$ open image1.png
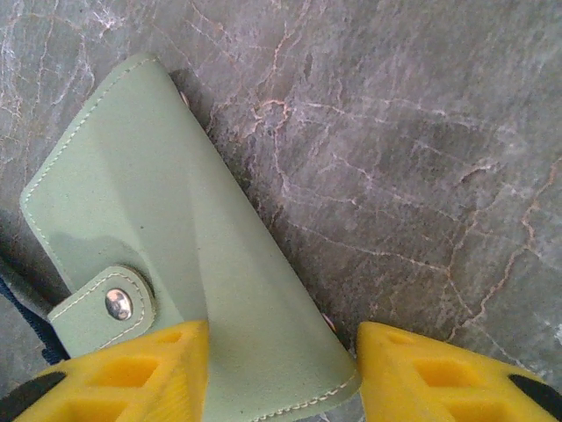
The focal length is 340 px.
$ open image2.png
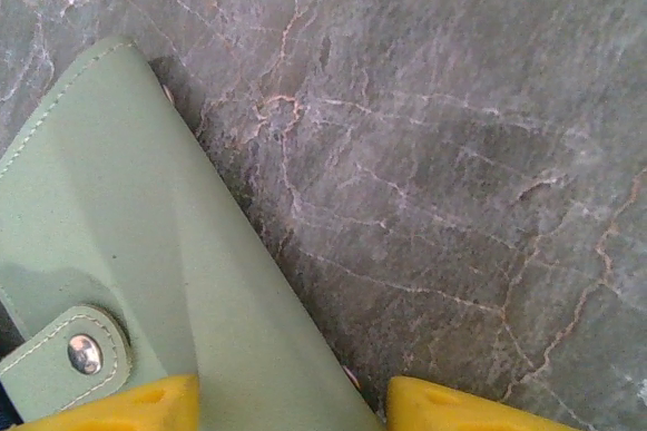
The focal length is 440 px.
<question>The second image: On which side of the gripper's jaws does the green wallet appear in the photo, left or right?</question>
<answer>left</answer>
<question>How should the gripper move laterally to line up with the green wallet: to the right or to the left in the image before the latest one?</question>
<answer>left</answer>
